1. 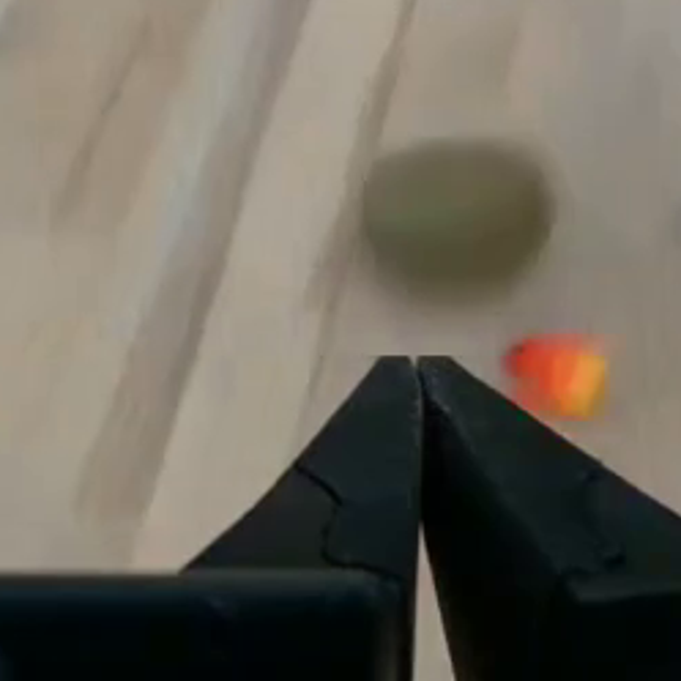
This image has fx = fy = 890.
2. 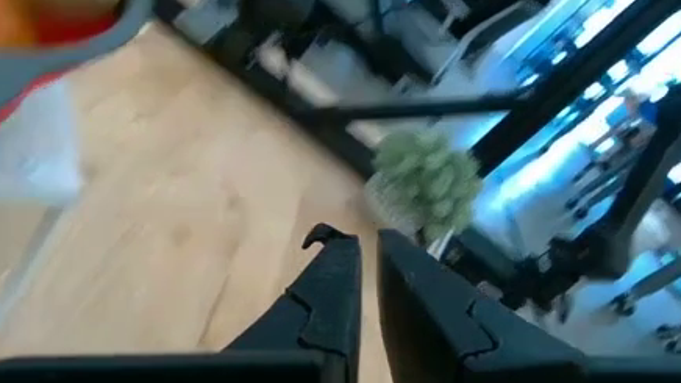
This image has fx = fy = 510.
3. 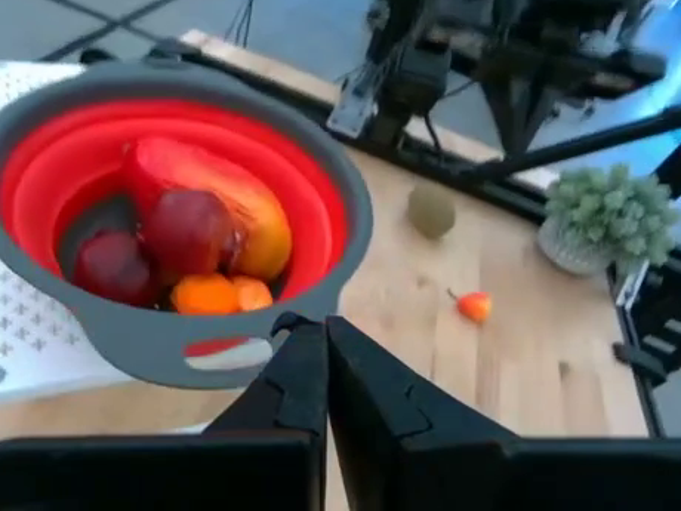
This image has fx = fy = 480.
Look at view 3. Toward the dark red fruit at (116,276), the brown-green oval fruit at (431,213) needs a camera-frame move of 27.4cm left, 5.8cm down and 36.7cm back.
